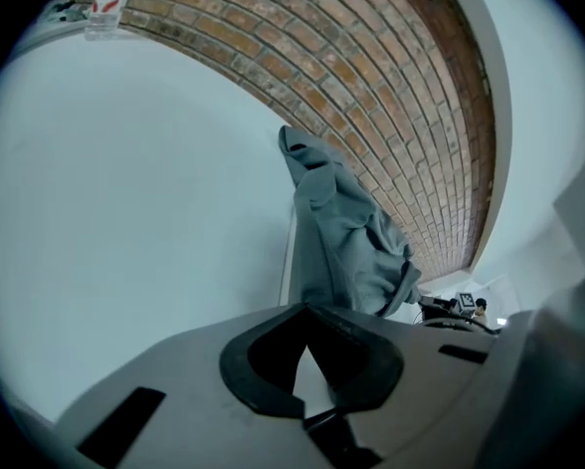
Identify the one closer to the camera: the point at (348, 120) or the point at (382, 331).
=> The point at (382, 331)
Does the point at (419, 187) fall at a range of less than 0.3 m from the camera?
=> No
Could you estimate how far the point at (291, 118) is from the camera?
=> 0.419 m
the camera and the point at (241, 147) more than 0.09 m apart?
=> Yes
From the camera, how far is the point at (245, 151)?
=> 0.197 m
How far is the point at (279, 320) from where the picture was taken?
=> 0.084 m
